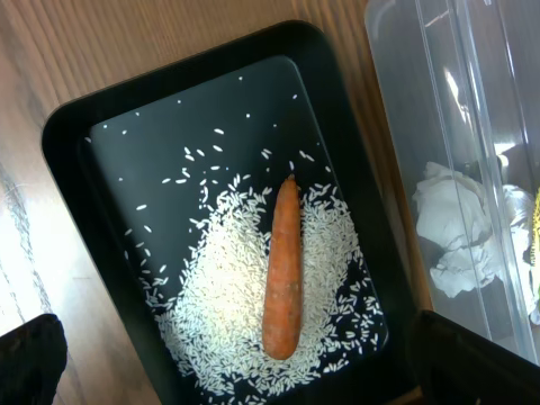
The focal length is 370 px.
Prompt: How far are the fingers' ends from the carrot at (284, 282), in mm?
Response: 166 mm

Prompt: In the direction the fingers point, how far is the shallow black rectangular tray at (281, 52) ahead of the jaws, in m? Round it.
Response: 0.21 m

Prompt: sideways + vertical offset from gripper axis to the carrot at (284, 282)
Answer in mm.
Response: 36 mm right and 90 mm down

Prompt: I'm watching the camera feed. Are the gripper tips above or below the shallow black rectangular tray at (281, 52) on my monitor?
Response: Below

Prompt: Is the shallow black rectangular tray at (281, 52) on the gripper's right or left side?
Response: Right

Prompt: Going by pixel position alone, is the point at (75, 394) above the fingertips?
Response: No

